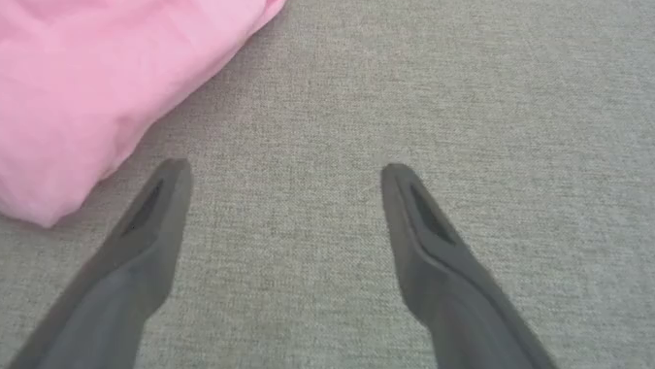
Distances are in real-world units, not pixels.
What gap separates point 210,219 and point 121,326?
0.097 m

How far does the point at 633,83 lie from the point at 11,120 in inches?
9.82

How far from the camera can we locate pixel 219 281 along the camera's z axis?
0.512 feet

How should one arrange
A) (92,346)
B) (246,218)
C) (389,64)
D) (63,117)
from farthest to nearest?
(389,64)
(246,218)
(63,117)
(92,346)

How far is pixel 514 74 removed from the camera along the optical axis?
22.0 cm

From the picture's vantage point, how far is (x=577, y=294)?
16.2cm

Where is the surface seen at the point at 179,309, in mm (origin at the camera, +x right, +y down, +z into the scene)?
(-46, 39, 151)

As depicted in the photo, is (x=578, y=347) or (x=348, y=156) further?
(x=348, y=156)

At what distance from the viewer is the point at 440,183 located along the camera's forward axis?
0.181 metres

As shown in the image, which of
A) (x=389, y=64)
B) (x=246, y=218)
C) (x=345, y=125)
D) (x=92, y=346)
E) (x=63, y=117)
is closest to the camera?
(x=92, y=346)

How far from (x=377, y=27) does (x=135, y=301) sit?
19.3cm

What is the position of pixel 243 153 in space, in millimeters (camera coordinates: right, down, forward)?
(-32, -12, 183)

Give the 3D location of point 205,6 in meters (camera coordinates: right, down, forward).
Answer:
(-0.046, -0.068, 0.175)

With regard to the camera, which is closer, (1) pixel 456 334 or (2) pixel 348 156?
(1) pixel 456 334

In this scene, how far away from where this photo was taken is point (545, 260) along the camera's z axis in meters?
0.167

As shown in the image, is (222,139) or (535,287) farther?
(222,139)

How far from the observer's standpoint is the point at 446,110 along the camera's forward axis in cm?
20.3

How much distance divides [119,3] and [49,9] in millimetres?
25

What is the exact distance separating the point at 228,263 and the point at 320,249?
3.1 cm

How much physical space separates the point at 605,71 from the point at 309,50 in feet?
0.437

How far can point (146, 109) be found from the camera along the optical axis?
0.156 metres

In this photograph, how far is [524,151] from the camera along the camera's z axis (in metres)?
0.193

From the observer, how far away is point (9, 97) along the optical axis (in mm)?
143
